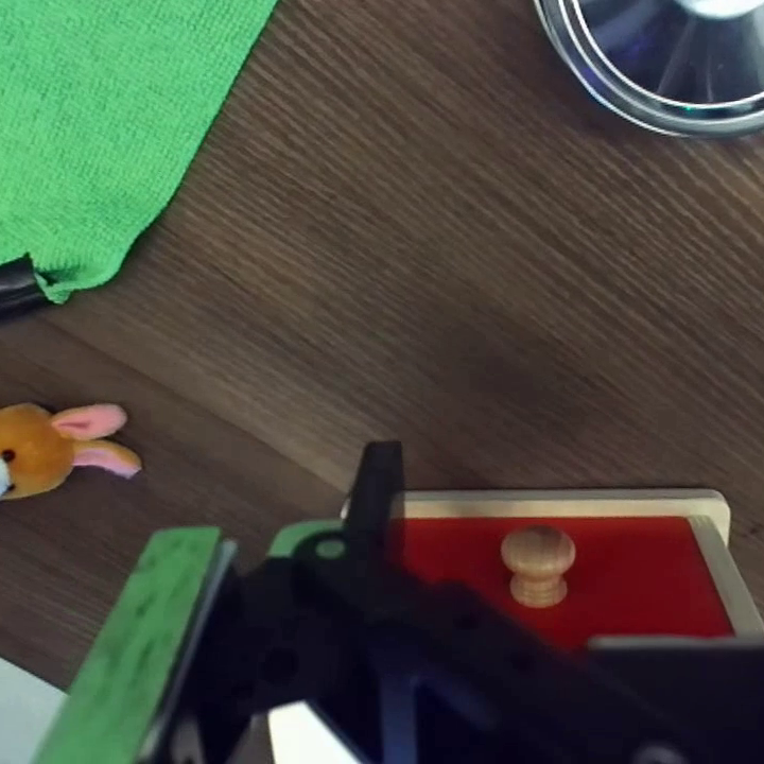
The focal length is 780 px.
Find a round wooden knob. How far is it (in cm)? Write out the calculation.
Location: (535, 548)
Opposite edges: (537, 525), (537, 607)
Size in the image = 607 - 525 = 82 px
Physical size ≈ 2.5 cm
Depth = focal length * physical size / size in the image = 780 * 2.5 / 82 = 23.8 cm
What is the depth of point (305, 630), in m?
0.113
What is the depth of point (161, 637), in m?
0.094
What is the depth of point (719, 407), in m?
0.294
